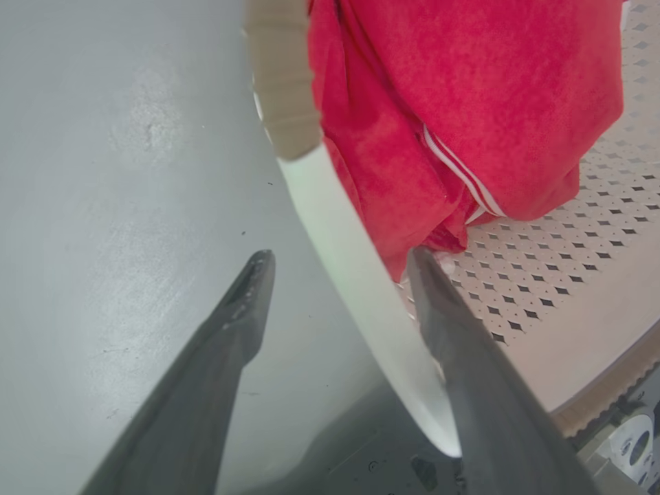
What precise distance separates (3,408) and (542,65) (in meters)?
0.394

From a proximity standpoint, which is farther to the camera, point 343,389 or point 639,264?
point 343,389

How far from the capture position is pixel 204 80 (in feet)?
0.626

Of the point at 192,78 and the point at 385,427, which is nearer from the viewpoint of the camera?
the point at 192,78

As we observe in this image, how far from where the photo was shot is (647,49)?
215mm

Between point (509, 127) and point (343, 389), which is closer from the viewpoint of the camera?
point (509, 127)

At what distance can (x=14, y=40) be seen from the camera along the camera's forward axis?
0.529ft

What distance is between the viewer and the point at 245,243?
23.4 centimetres

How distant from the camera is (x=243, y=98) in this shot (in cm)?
20.0

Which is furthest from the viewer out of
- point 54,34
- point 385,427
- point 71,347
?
point 385,427

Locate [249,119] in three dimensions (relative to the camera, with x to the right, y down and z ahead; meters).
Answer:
(-0.049, -0.078, 0.205)

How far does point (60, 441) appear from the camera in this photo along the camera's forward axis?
0.250 m

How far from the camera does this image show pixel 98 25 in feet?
0.553

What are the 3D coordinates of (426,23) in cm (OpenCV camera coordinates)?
(4.7, -10.9, 15.6)

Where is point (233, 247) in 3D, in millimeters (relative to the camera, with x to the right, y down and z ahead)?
(-65, 0, 232)

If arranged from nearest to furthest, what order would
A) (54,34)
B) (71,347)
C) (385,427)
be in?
(54,34)
(71,347)
(385,427)

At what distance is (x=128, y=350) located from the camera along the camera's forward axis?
238mm

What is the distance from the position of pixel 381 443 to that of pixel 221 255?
206 mm

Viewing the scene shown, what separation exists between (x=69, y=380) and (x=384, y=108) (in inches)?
10.68

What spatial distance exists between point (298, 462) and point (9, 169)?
32.0cm

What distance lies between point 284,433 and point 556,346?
0.239m

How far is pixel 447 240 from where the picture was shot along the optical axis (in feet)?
0.797

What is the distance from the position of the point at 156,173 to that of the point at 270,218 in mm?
73
